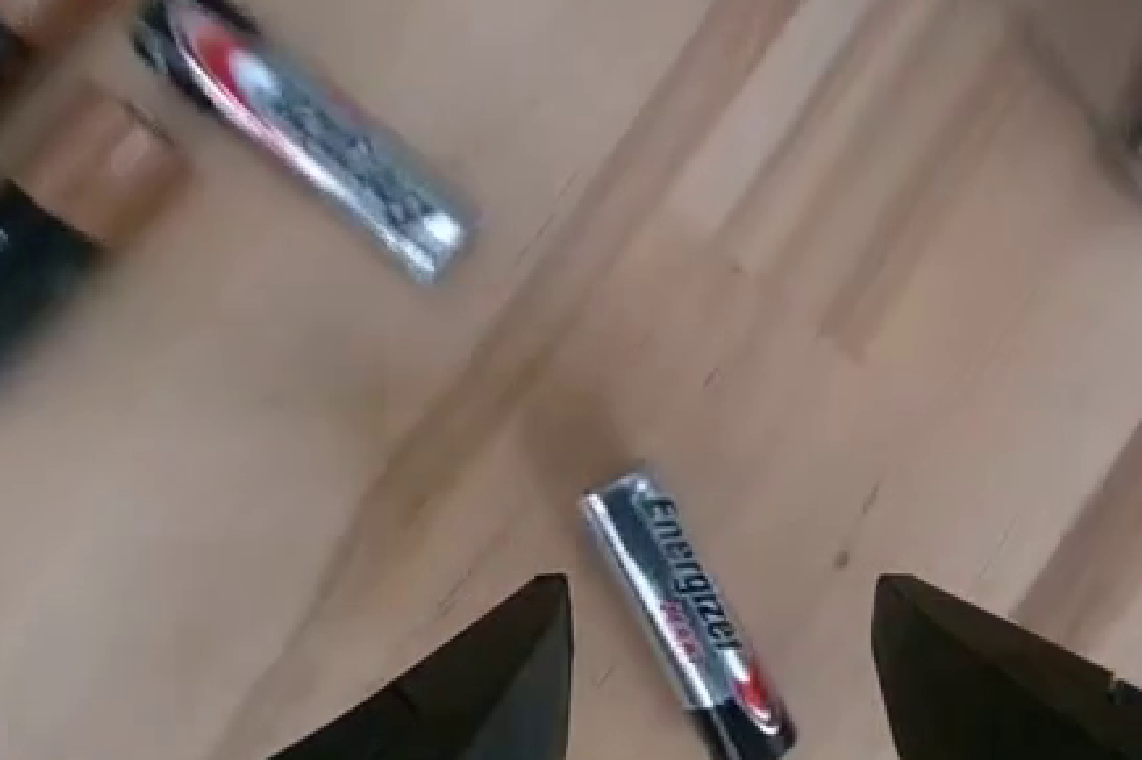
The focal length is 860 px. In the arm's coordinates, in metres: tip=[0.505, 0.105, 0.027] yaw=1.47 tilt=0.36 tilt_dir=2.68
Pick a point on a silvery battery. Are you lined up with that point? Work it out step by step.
Silvery battery: pixel (693, 624)
Where the gripper would land: (705, 580)
Offset right in the image ≈ -0.002 m
Offset up in the image ≈ -0.006 m
Image right, in the arm's axes = (cos(yaw), sin(yaw)) = (cos(1.47), sin(1.47)) = (0.101, 0.995)
Image up, in the arm's axes = (-sin(yaw), cos(yaw)) = (-0.995, 0.101)
Move = offset right · image right + offset up · image up = -0.002 · (0.101, 0.995) + (-0.006) · (-0.995, 0.101) = (0.006, -0.003) m
Target = tip + move = (0.505, 0.105) + (0.006, -0.003) = (0.511, 0.102) m
Distance to move = √(0.006² + (-0.003)²) = 0.007 m
Lined up (within 0.02 m)? 0.007 < 0.02, so yes
